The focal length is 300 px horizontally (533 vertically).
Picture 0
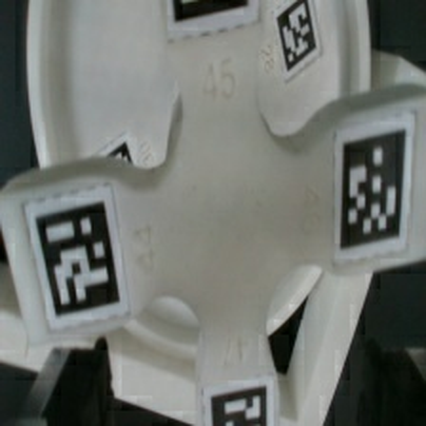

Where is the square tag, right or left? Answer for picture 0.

left

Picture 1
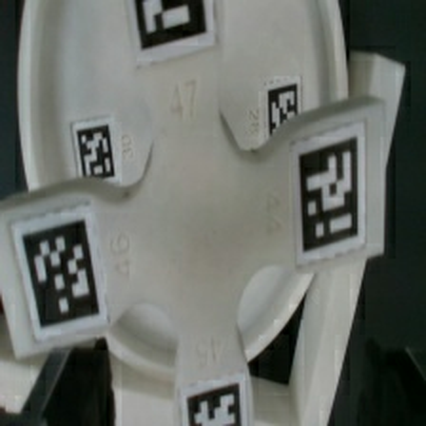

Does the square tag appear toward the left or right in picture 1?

right

